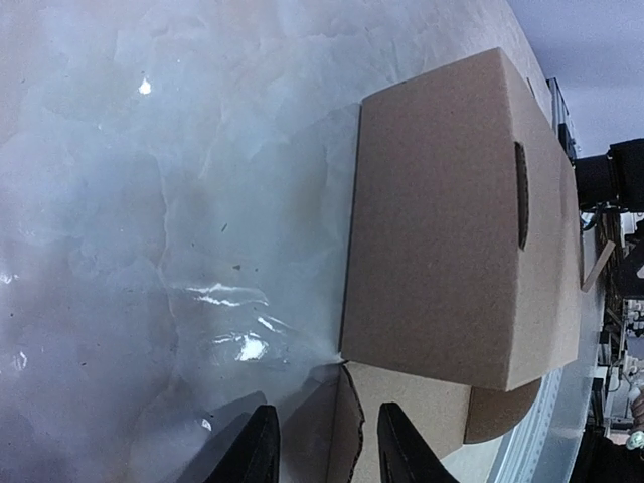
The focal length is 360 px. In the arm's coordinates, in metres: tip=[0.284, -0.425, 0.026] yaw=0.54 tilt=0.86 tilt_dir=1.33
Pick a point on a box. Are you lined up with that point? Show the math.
Box: at (464, 296)
Where the gripper would land if it went straight down: (294, 403)
Gap right in the picture ≈ 0.024 m
Gap up in the picture ≈ 0.034 m
Picture right, in the arm's axes = (cos(yaw), sin(yaw)) = (cos(0.54), sin(0.54)) = (0.858, 0.514)
Picture up, in the arm's axes = (-sin(yaw), cos(yaw)) = (-0.514, 0.858)
Move = gap right · picture right + gap up · picture up = 0.024 · (0.858, 0.514) + 0.034 · (-0.514, 0.858) = (0.003, 0.042) m
New position = tip + move = (0.284, -0.425) + (0.003, 0.042) = (0.287, -0.383) m
Distance to move = √(0.003² + 0.042²) = 0.042 m
Lined up (within 0.02 m)? 0.042 ≥ 0.02, so no
